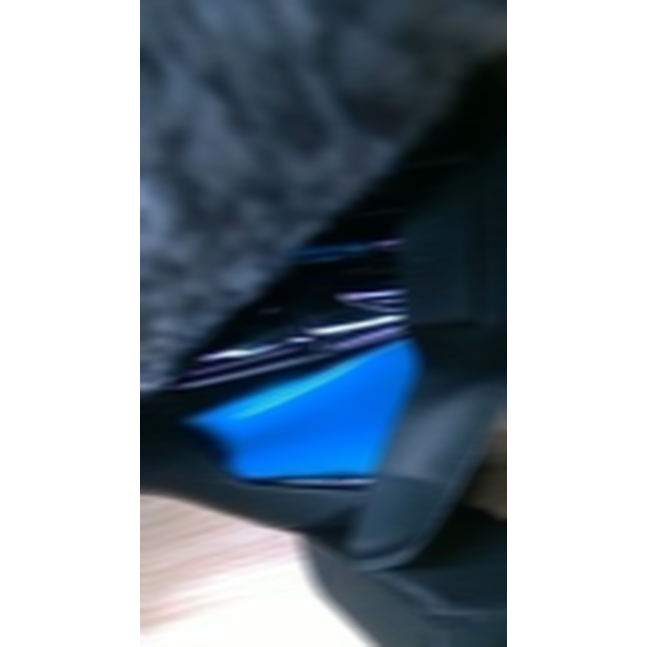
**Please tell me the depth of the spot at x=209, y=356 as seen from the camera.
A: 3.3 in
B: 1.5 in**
A

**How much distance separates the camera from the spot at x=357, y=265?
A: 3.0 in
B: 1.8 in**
A

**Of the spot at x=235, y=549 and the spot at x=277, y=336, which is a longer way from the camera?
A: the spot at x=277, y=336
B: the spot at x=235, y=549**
B

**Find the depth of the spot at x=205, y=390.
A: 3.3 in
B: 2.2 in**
A

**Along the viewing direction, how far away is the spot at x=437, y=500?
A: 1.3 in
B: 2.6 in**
B

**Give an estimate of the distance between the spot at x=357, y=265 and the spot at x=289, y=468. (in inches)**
0.9 in

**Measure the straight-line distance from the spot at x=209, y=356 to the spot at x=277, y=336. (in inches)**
0.4 in

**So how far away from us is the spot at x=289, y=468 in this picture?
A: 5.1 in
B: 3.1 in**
B

